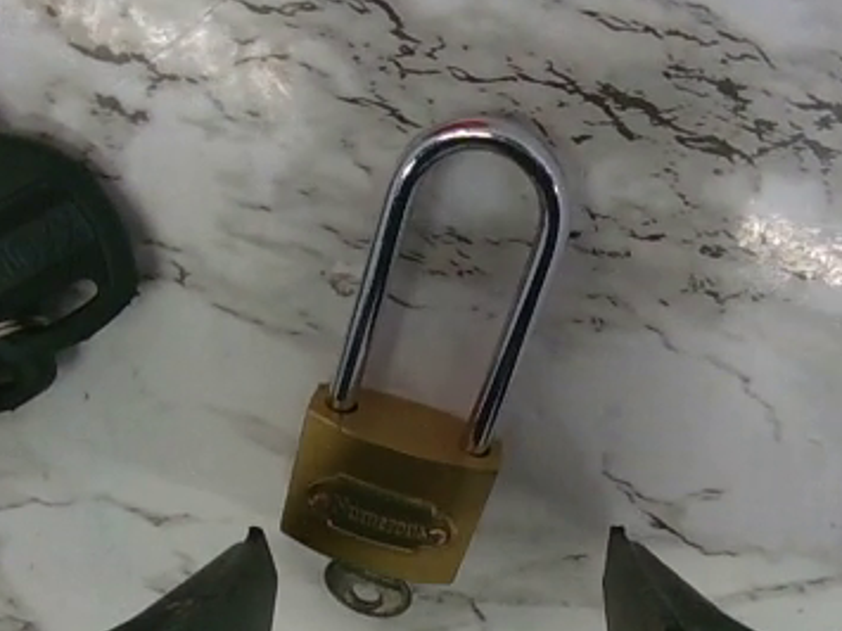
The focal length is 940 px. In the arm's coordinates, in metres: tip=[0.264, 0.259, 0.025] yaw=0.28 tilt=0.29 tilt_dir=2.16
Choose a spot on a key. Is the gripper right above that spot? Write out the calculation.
Key: pixel (13, 231)
Spot straight below the gripper: (437, 559)
Gap right in the picture ≈ -0.054 m
Gap up in the picture ≈ 0.054 m
Picture right, in the arm's axes = (cos(yaw), sin(yaw)) = (cos(0.28), sin(0.28)) = (0.961, 0.276)
Picture up, in the arm's axes = (-sin(yaw), cos(yaw)) = (-0.276, 0.961)
Move = gap right × picture right + gap up × picture up = -0.054 × (0.961, 0.276) + 0.054 × (-0.276, 0.961) = (-0.067, 0.037) m
New position = tip + move = (0.264, 0.259) + (-0.067, 0.037) = (0.197, 0.296) m
Distance to move = √((-0.067)² + 0.037²) = 0.077 m
Lined up (within 0.02 m)? 0.077 ≥ 0.02, so no
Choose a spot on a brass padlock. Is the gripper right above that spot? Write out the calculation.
Brass padlock: pixel (392, 477)
Spot straight below the gripper: (437, 559)
Gap right in the picture ≈ -0.007 m
Gap up in the picture ≈ 0.016 m
Picture right, in the arm's axes = (cos(yaw), sin(yaw)) = (cos(0.28), sin(0.28)) = (0.961, 0.276)
Picture up, in the arm's axes = (-sin(yaw), cos(yaw)) = (-0.276, 0.961)
Move = gap right × picture right + gap up × picture up = -0.007 × (0.961, 0.276) + 0.016 × (-0.276, 0.961) = (-0.011, 0.013) m
New position = tip + move = (0.264, 0.259) + (-0.011, 0.013) = (0.253, 0.272) m
Distance to move = √((-0.011)² + 0.013²) = 0.017 m
Lined up (within 0.02 m)? 0.017 < 0.02, so yes
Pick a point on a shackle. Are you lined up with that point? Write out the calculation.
Shackle: pixel (487, 134)
Spot straight below the gripper: (437, 559)
Gap right in the picture ≈ 0.007 m
Gap up in the picture ≈ 0.066 m
Picture right, in the arm's axes = (cos(yaw), sin(yaw)) = (cos(0.28), sin(0.28)) = (0.961, 0.276)
Picture up, in the arm's axes = (-sin(yaw), cos(yaw)) = (-0.276, 0.961)
Move = gap right × picture right + gap up × picture up = 0.007 × (0.961, 0.276) + 0.066 × (-0.276, 0.961) = (-0.011, 0.065) m
New position = tip + move = (0.264, 0.259) + (-0.011, 0.065) = (0.253, 0.324) m
Distance to move = √((-0.011)² + 0.065²) = 0.066 m
Lined up (within 0.02 m)? 0.066 ≥ 0.02, so no
